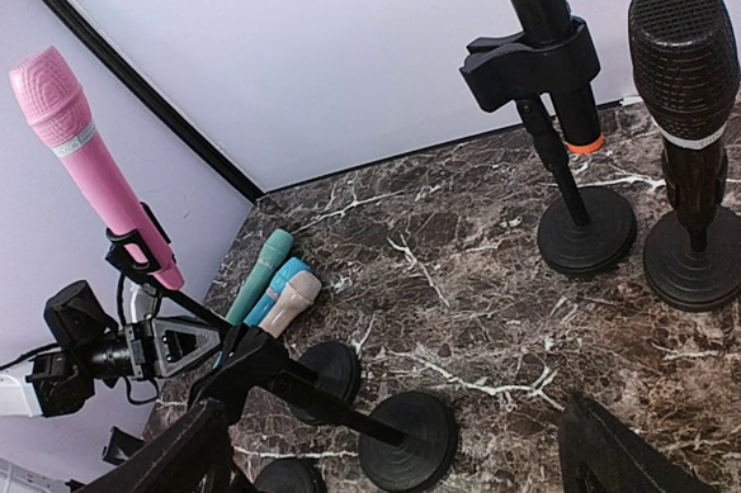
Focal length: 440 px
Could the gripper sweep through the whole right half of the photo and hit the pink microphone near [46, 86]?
No.
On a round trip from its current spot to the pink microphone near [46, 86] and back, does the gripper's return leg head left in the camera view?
No.
